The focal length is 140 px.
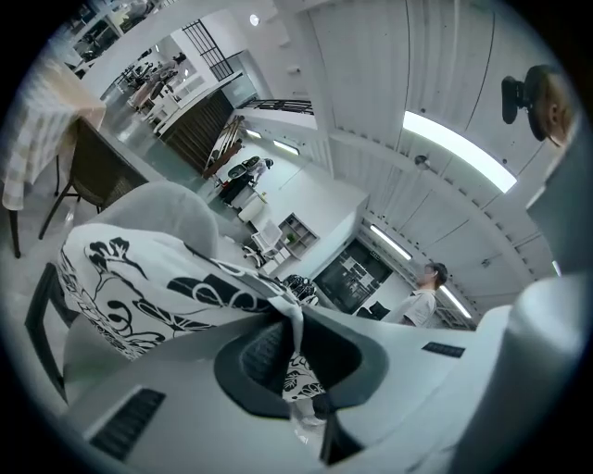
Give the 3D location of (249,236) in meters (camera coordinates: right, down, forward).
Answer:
(-0.901, 0.043, 2.712)

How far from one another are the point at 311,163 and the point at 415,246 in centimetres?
331.0

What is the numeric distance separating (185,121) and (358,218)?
191.72 inches

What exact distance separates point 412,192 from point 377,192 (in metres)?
0.79

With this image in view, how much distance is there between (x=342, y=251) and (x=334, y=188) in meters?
2.58

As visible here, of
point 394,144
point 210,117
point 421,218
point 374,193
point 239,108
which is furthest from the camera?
point 239,108

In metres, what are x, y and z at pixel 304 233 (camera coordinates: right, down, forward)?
(0.191, -0.013, 2.799)

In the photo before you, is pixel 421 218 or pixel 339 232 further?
pixel 339 232

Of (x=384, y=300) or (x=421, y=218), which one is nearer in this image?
(x=421, y=218)

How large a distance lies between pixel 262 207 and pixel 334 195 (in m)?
1.74

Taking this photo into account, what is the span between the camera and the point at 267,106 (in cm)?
367.8

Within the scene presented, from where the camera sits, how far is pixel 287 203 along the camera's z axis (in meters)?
3.22

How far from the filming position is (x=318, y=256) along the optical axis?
324.4cm

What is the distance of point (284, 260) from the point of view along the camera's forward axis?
242.6cm

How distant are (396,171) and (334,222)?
4.784ft

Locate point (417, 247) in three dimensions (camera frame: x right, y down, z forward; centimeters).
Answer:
(277.4, 30.1, 256.7)

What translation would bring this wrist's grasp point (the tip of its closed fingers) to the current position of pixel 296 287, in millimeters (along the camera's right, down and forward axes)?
(15, 1002, 2558)

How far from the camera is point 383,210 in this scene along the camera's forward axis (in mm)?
2797

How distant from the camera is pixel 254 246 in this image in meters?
2.70

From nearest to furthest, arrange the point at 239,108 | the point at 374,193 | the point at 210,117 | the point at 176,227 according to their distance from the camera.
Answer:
the point at 176,227
the point at 374,193
the point at 210,117
the point at 239,108

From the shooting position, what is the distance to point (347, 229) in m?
3.39

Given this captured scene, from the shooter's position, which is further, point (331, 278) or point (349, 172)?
point (331, 278)

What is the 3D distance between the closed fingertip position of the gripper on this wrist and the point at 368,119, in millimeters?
2361

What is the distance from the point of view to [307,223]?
2906 mm

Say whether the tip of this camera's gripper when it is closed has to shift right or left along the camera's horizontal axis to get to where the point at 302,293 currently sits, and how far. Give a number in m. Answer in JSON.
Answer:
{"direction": "right", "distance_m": 0.140}

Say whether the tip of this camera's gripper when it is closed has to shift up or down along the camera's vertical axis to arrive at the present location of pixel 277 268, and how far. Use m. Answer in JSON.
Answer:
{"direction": "down", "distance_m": 0.547}

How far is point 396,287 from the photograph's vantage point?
147.95 inches
